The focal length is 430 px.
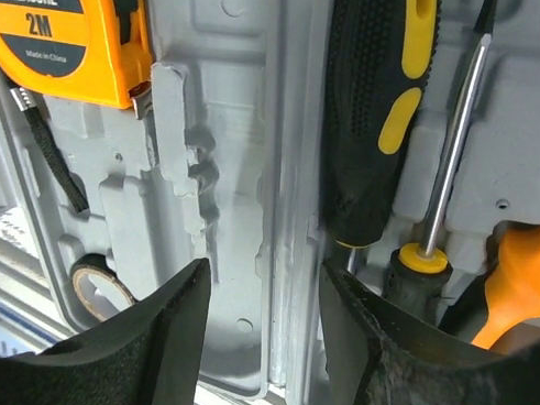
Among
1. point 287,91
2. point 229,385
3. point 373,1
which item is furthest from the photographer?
point 229,385

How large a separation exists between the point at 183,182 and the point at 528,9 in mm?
118

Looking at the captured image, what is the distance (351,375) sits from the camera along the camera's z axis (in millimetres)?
90

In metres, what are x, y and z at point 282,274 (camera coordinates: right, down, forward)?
(0.004, 0.026, 0.157)

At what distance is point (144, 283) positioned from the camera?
19.7cm

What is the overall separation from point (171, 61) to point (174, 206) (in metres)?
0.058

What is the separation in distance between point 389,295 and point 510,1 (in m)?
0.088

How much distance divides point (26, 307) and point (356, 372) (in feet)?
0.903

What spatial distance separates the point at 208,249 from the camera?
7.06 inches

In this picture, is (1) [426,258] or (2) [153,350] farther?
(1) [426,258]

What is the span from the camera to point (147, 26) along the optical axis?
142 millimetres

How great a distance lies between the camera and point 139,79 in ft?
0.480

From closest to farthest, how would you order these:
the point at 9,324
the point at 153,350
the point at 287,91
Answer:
the point at 153,350 < the point at 287,91 < the point at 9,324

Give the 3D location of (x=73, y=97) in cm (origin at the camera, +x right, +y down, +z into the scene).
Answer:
(-6.8, -3.7, 14.9)

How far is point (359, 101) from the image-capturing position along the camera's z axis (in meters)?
0.114

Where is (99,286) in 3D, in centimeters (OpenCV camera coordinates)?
(-8.6, 4.3, 21.5)

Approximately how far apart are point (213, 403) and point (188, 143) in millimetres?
176

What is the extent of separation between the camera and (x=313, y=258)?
0.146 metres

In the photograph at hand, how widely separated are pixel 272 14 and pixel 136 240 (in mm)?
113

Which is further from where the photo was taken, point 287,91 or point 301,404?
point 301,404

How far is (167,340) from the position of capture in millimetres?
84

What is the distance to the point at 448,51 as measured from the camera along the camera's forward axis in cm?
11.1

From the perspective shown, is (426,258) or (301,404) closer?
(426,258)
